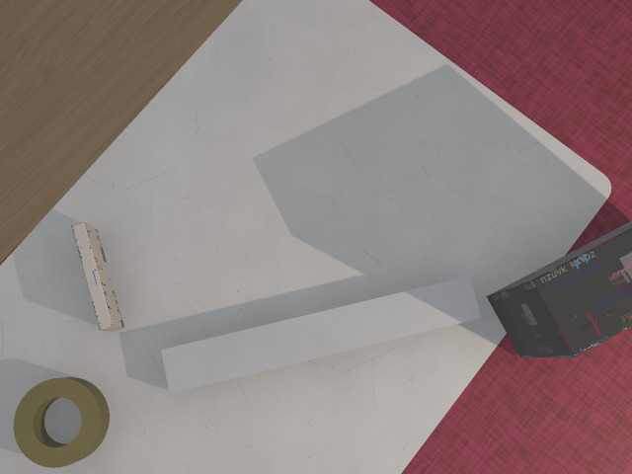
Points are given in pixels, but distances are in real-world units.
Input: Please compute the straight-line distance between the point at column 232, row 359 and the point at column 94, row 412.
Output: Approximately 10 centimetres
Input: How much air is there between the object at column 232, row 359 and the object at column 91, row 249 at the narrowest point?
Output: Approximately 3 centimetres
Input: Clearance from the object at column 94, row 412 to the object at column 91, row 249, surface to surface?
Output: Approximately 4 centimetres
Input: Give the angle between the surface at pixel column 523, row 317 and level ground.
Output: Approximately 90°
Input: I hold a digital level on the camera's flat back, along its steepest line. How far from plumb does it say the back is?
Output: Approximately 79°
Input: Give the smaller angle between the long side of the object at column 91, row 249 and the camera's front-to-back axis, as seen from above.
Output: Approximately 20°
